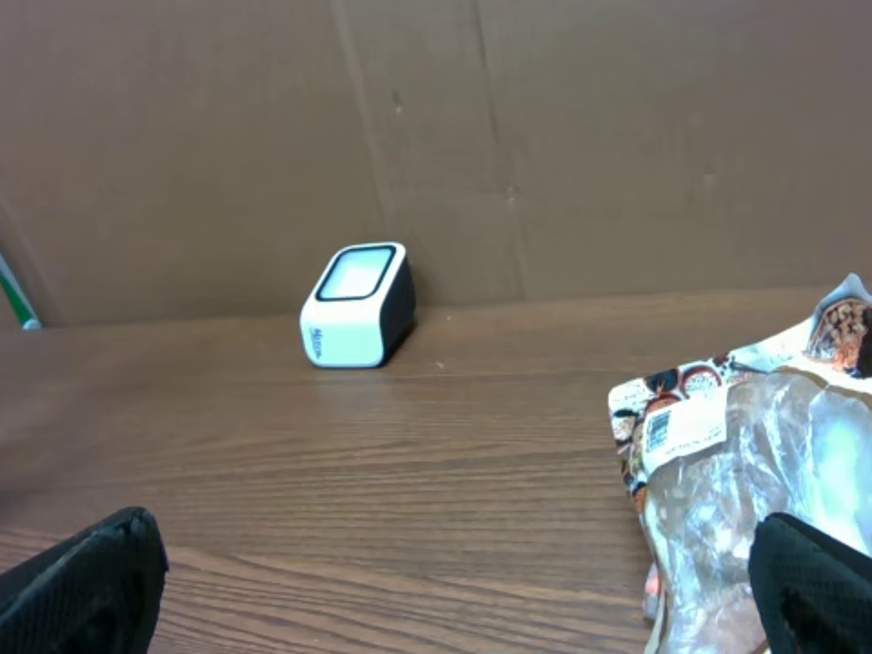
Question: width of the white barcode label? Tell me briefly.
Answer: Around 4.2 cm across.

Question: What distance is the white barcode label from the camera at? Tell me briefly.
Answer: Roughly 26.9 cm from the viewpoint.

